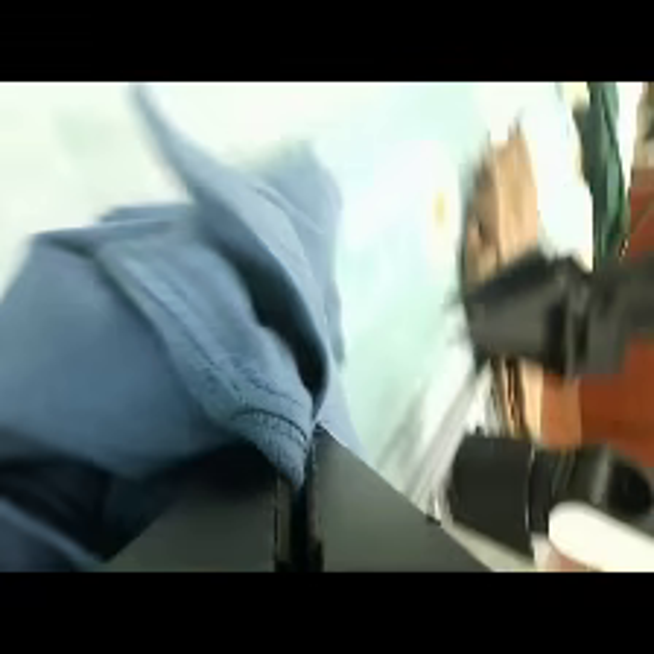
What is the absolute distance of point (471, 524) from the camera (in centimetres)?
63.3

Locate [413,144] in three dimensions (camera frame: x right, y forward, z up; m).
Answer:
(0.094, 0.610, 0.169)

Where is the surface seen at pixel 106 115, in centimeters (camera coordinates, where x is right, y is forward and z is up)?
(-8.8, 31.1, 9.9)

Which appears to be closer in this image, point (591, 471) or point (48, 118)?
point (48, 118)

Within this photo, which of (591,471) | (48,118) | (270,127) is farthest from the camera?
(591,471)

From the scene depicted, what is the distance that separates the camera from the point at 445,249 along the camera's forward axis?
67.9 cm

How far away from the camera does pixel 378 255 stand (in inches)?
21.66

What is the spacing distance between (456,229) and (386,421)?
0.242 meters

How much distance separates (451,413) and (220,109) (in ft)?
1.333

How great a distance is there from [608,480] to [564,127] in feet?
2.179

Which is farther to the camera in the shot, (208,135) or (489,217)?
(489,217)

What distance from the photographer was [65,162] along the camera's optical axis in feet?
0.958

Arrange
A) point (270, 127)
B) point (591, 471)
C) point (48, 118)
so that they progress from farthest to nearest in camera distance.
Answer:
1. point (591, 471)
2. point (270, 127)
3. point (48, 118)

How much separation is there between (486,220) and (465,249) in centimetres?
3.5

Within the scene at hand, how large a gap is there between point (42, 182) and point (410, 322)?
38.3 centimetres

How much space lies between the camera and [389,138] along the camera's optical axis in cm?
56.8

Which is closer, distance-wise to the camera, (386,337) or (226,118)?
(226,118)

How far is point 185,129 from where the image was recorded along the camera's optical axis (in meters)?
0.355

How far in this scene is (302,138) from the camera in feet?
1.480

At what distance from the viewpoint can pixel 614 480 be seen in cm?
58.4

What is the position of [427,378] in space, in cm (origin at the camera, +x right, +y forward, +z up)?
(11.3, 64.4, -3.6)

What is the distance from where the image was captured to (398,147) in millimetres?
583

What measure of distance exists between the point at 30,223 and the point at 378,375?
328 millimetres
